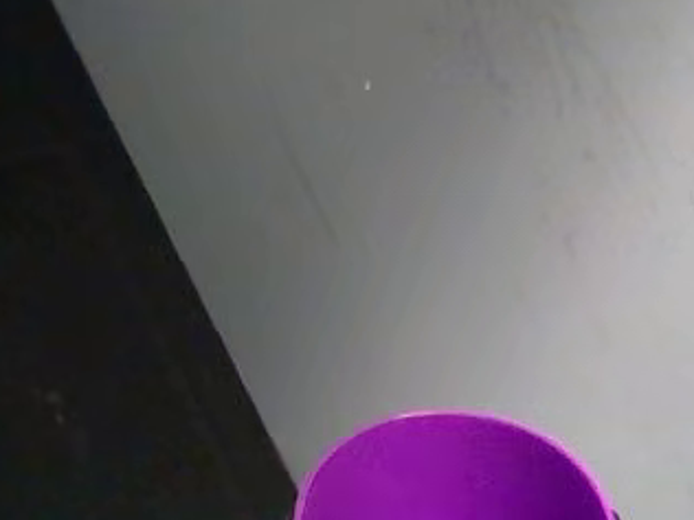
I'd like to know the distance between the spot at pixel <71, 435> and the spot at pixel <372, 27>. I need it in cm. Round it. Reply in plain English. Close to 45 cm.
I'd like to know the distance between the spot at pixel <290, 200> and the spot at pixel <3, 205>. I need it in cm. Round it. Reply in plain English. Close to 40 cm.
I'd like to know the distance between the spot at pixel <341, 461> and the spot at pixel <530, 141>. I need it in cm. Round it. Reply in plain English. Close to 56 cm.
